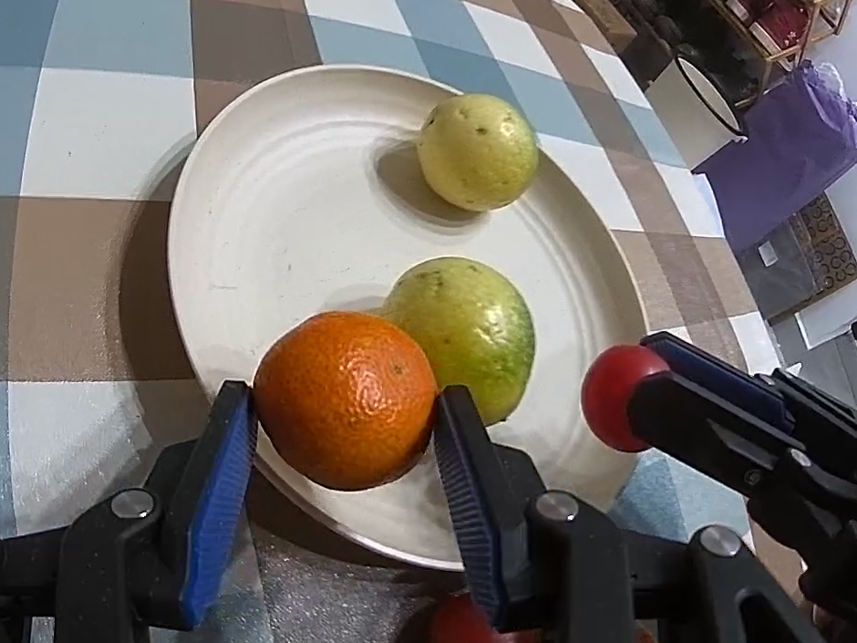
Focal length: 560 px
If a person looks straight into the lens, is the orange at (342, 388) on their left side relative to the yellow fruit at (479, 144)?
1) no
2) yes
1
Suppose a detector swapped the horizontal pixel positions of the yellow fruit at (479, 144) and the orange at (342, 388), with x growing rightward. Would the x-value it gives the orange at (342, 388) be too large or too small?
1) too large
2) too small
1
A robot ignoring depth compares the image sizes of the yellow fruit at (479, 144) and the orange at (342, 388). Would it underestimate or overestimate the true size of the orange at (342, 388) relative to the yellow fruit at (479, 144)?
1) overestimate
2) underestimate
1
